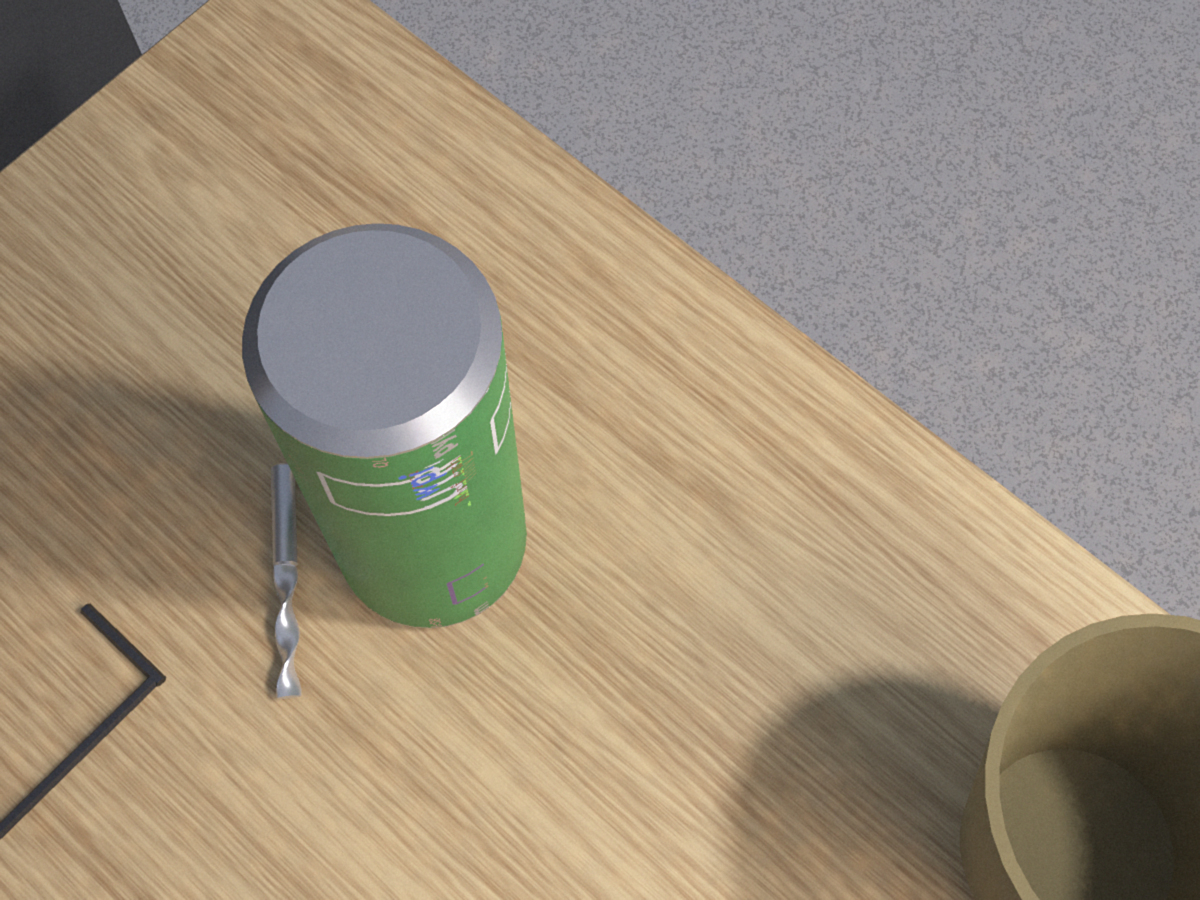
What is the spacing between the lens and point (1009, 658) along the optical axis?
421 millimetres

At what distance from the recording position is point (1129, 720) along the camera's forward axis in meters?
0.386

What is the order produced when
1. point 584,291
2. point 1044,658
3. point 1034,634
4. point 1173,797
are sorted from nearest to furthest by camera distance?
point 1044,658 → point 1173,797 → point 1034,634 → point 584,291

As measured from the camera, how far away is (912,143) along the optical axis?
1.353 metres

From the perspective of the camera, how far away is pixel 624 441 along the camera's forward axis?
445 millimetres

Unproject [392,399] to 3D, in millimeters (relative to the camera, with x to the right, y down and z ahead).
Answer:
(-41, -10, 303)

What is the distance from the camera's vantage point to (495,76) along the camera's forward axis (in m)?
1.378

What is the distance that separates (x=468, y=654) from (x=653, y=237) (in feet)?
0.463

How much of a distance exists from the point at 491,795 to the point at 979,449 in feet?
2.974

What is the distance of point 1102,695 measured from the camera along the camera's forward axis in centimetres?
37.6

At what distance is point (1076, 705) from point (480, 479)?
0.161 m

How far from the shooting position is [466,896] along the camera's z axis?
39.7cm

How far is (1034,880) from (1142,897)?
0.028 meters

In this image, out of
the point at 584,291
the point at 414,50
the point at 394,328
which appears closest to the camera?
the point at 394,328

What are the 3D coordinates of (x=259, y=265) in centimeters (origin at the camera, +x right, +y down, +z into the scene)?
(-10.4, -5.6, 46.6)

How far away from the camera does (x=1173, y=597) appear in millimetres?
1197

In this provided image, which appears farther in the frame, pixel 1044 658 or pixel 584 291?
pixel 584 291

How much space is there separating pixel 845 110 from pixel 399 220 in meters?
0.965

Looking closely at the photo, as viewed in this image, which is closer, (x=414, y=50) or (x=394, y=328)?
(x=394, y=328)

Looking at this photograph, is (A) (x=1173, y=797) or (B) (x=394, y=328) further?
(A) (x=1173, y=797)

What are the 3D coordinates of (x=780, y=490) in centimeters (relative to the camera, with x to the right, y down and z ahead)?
(5.2, 1.2, 44.0)

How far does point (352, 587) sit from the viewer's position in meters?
0.414

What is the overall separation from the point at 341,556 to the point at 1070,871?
8.02 inches
